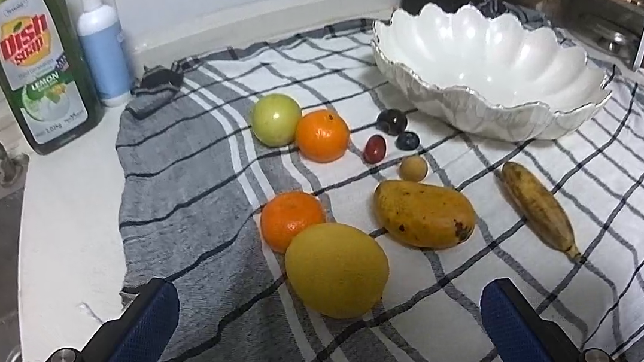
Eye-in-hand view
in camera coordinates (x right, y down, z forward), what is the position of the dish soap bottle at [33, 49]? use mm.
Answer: (-323, -139, 287)
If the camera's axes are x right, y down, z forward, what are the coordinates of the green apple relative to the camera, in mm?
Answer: (-48, -53, 323)
